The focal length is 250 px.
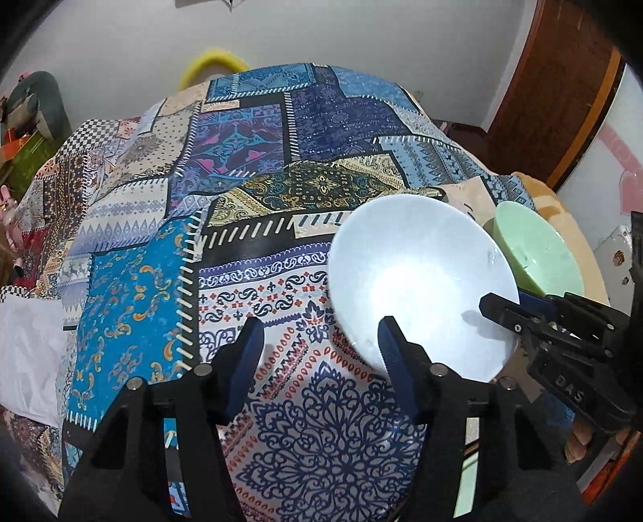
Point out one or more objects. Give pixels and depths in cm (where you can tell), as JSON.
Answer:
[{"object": "white bowl", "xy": [414, 281], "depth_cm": 17.4}, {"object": "pale green bowl", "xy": [535, 249]}, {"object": "pale green plate", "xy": [466, 478]}, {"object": "patchwork cloth", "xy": [132, 301], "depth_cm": 16.2}]

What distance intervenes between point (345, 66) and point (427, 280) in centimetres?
139.4

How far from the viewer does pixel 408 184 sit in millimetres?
312

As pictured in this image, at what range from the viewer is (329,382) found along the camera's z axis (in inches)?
5.58

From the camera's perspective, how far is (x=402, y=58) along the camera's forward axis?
1049 millimetres

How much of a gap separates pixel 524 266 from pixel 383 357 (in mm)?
149

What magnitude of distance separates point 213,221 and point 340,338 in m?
0.15

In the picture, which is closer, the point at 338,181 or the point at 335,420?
the point at 335,420

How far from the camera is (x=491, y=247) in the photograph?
0.16 meters

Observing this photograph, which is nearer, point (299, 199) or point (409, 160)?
point (299, 199)

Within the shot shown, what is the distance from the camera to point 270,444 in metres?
0.12

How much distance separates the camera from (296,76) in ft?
1.50

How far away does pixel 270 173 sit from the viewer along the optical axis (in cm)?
29.0

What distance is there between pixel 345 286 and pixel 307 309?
46 mm

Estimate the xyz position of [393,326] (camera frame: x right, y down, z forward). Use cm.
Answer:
(3.1, 2.9, 10.1)

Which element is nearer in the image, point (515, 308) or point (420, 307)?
point (515, 308)

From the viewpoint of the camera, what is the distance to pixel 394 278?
0.564ft

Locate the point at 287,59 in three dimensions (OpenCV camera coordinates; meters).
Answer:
(-0.176, -1.021, 0.942)
